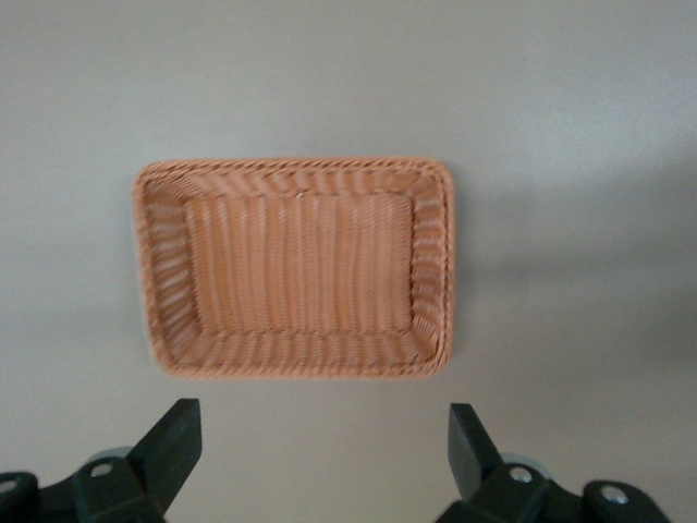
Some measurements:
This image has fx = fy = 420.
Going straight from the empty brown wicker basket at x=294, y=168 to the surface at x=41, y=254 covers three hundred forty-six millimetres.
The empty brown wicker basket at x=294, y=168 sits four hundred forty-three millimetres from the camera.
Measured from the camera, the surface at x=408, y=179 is four hundred sixty-six millimetres away.
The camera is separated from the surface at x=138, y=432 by five hundred sixty-two millimetres.
